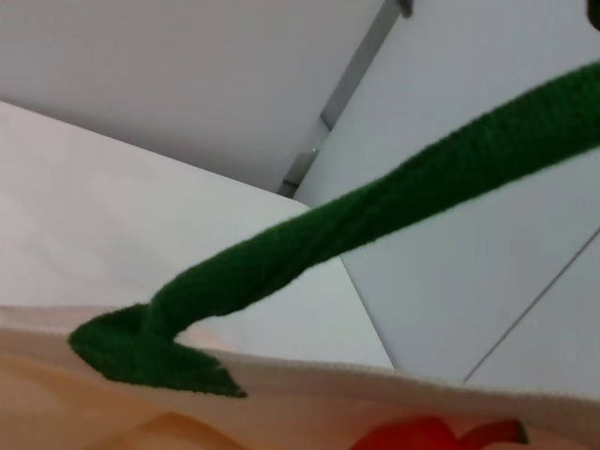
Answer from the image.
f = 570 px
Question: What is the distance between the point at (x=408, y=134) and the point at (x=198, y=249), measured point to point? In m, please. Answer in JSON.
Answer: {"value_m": 0.260}

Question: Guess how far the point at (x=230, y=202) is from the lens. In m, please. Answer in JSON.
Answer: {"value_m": 0.632}

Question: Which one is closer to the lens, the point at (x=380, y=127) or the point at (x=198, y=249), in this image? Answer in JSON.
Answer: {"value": "point at (x=198, y=249)"}

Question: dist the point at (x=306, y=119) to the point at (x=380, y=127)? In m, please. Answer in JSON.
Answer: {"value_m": 0.123}

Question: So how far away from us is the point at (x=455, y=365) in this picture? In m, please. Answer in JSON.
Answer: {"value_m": 0.474}

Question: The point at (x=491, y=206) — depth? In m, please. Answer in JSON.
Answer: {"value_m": 0.484}

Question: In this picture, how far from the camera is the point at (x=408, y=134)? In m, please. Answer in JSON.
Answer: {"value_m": 0.619}

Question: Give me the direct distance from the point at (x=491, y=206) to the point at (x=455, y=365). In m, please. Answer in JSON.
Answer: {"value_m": 0.137}

